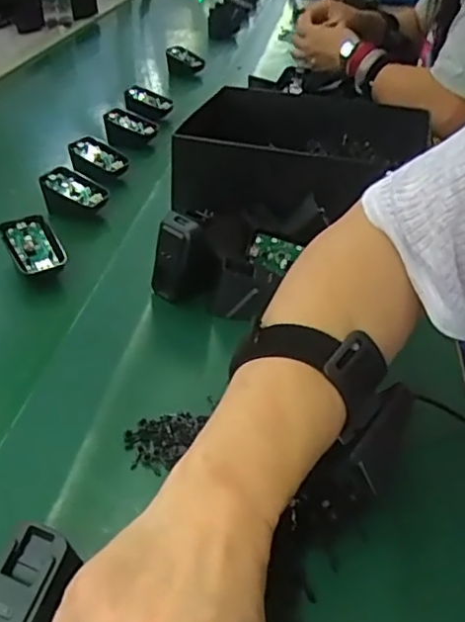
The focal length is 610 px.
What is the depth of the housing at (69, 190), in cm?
66.2
